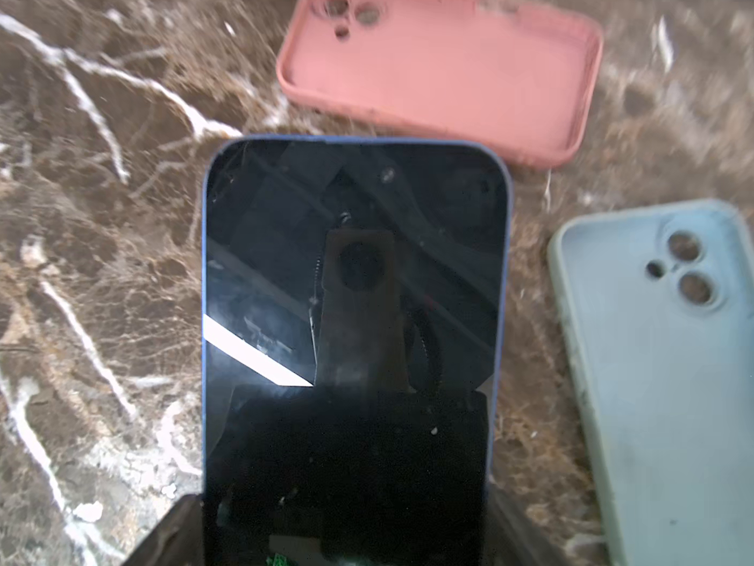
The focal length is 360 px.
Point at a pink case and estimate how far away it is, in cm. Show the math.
Pixel: (473, 66)
Edges: (292, 20), (590, 99)
Size in the image = sqrt((590 - 292)**2 + (99 - 20)**2) = 308 px
Physical size ~ 15.4 cm
Depth = focal length * physical size / size in the image = 360 * 15.4 / 308 = 18.0 cm
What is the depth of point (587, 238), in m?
0.159
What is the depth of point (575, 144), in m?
0.164
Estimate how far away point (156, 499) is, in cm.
15.3
